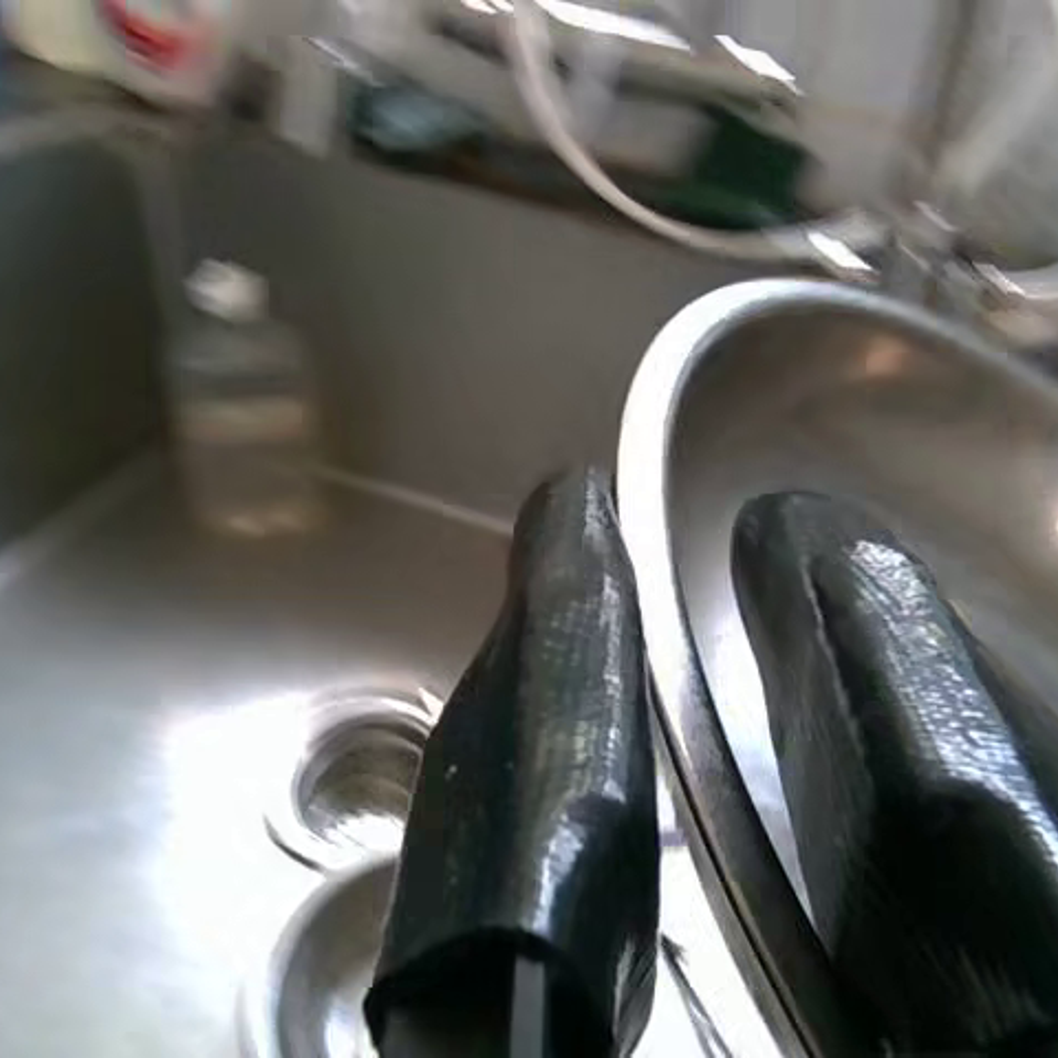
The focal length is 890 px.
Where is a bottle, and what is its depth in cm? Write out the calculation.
Position in the image: (243, 402)
Edge pixels: (177, 404), (309, 394)
Size in pixels = sqrt((309 - 177)^2 + (404 - 394)^2) = 132 px
True size: about 7.6 cm
Distance from the camera = focal length * true size / size in pixels = 890 * 7.6 / 132 = 51.2 cm
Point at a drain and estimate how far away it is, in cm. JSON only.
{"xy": [342, 805], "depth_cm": 44.2}
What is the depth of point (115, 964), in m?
0.357
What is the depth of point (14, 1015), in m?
0.339
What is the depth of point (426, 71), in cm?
49.4
